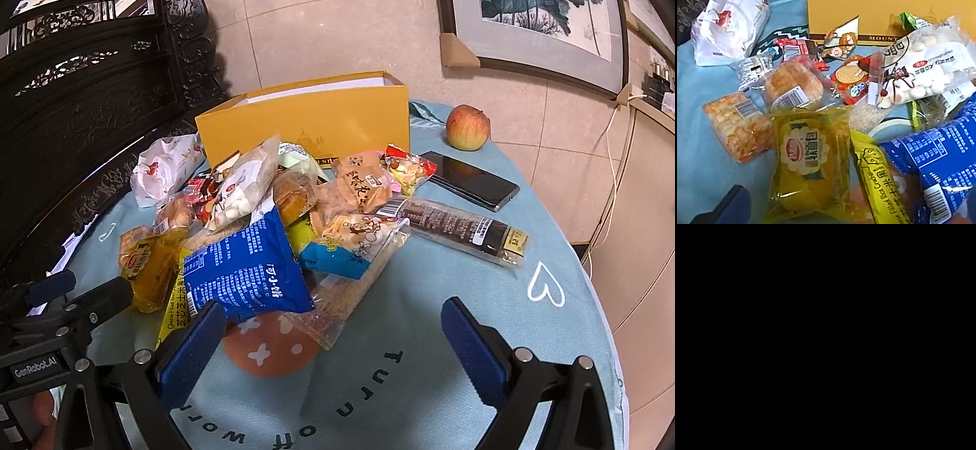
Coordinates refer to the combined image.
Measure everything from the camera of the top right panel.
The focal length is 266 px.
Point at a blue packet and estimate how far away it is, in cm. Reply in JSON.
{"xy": [957, 156], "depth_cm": 17.8}
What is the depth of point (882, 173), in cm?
19.6
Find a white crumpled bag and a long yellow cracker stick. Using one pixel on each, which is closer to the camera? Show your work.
White crumpled bag: at (730, 22), depth ≈ 34.2 cm
Long yellow cracker stick: at (888, 212), depth ≈ 17.3 cm
Depths: 17.3 < 34.2
Closer: long yellow cracker stick
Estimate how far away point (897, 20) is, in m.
0.353
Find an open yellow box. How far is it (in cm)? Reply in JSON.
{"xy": [910, 9], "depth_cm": 34.2}
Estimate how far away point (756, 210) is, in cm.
19.0
